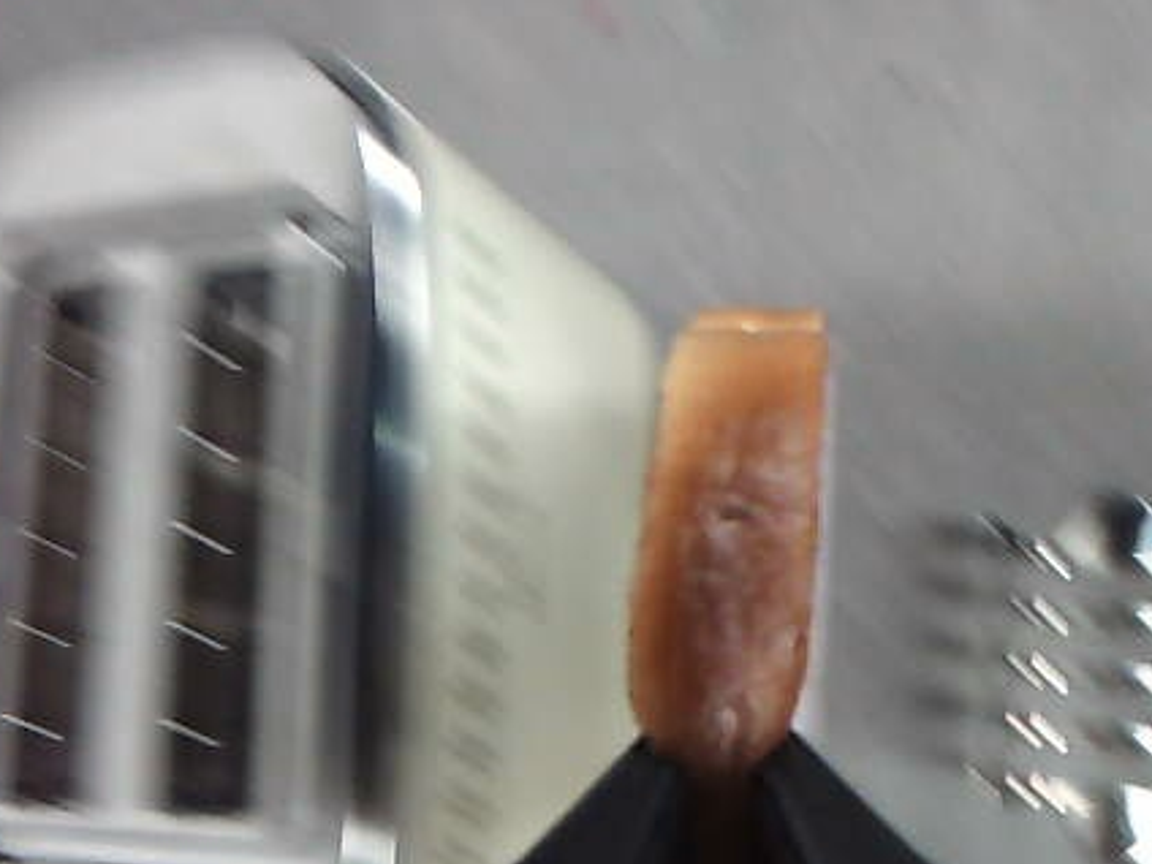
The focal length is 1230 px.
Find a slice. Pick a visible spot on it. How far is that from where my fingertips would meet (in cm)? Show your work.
Where the fingertips would meet: at (728, 792), depth ≈ 12.3 cm
Slice: at (732, 506), depth ≈ 11.6 cm
Ahead = object depth - fingertip depth = 11.6 - 12.3 = -0.7 cm
Right of the fingertips ≈ 0.0 cm
Down from the fingertips ≈ -2.9 cm
Distance = √(ahead² + right² + down²) = √((-0.7)² + 0.0² + (-2.9)²) = 3.0 cm
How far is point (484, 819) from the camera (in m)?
0.326
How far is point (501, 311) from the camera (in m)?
0.353
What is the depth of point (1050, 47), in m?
0.448
